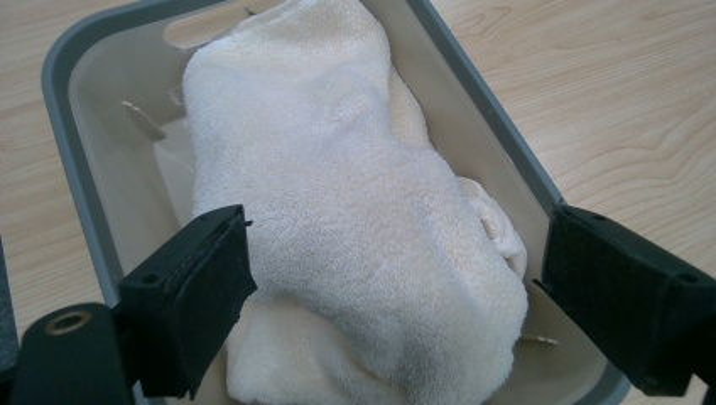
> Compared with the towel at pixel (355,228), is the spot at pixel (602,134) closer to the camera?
No
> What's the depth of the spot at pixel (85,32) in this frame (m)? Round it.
The camera is 0.18 metres from the spot at pixel (85,32).
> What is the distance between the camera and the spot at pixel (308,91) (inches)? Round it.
Its depth is about 8 inches.
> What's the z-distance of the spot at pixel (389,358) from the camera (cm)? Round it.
It's roughly 14 centimetres from the lens.
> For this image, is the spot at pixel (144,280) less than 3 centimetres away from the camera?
No
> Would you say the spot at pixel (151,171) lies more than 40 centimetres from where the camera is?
No
